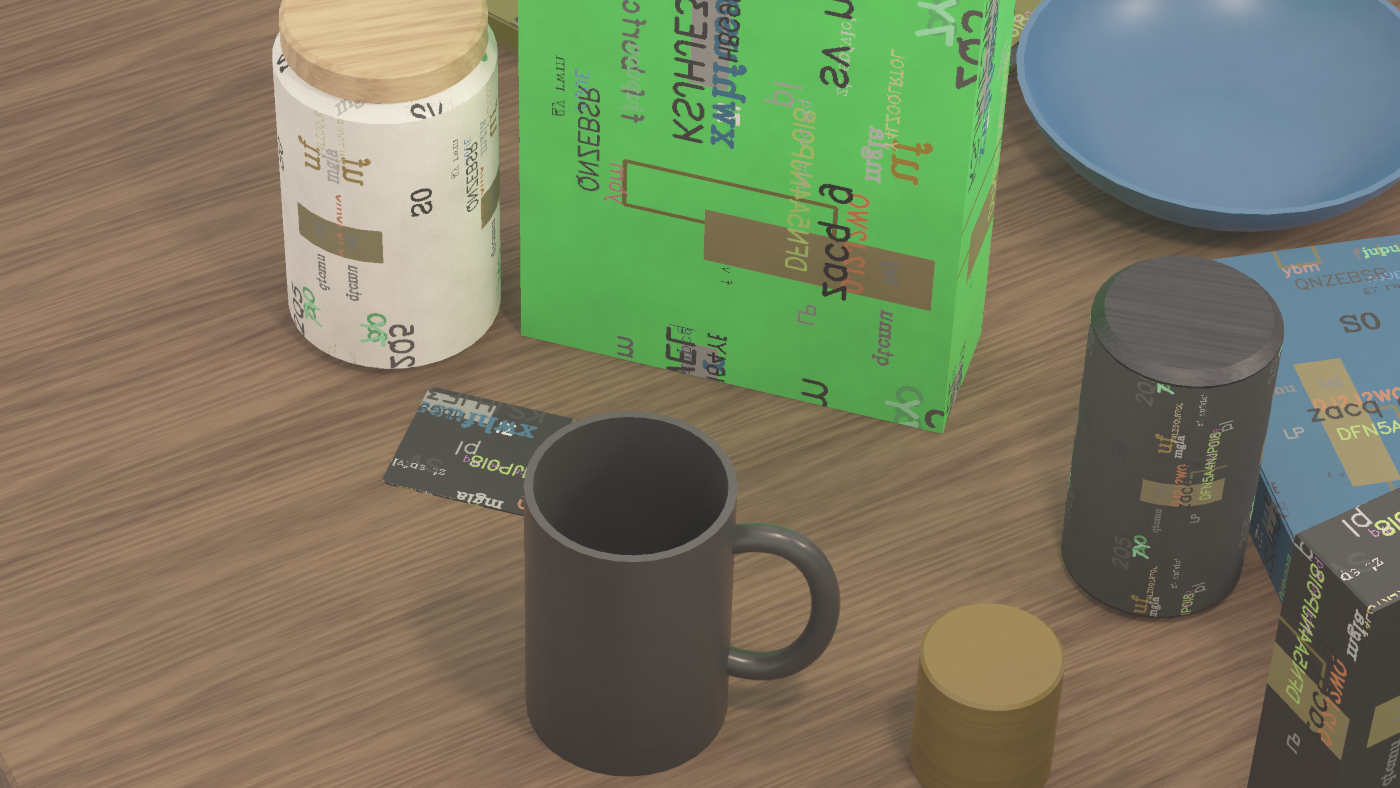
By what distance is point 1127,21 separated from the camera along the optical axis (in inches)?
62.23

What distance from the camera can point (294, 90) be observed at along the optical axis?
1363 mm

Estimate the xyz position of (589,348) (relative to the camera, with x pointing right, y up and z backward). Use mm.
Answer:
(-42, 17, -1452)

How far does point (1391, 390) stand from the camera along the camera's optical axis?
4.601 ft

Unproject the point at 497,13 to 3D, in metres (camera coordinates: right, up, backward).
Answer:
(-0.084, 0.158, -1.580)

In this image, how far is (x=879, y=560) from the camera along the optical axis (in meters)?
1.377

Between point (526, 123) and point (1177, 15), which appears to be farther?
point (1177, 15)

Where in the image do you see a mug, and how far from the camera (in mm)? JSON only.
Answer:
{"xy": [646, 618], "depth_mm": 1246}

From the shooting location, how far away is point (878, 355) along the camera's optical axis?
4.619 feet

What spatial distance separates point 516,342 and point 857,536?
16.3 centimetres

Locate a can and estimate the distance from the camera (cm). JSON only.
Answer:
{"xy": [1170, 435], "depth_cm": 129.2}

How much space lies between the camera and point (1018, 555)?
1381 millimetres

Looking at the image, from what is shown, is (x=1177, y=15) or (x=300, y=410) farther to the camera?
(x=1177, y=15)

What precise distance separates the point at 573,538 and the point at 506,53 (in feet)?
1.116

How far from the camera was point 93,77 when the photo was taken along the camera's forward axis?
1.566 m

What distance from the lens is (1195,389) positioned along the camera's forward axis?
4.188 ft

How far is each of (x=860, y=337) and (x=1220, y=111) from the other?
9.49 inches

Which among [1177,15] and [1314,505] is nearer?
[1314,505]

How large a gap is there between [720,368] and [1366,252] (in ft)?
0.831
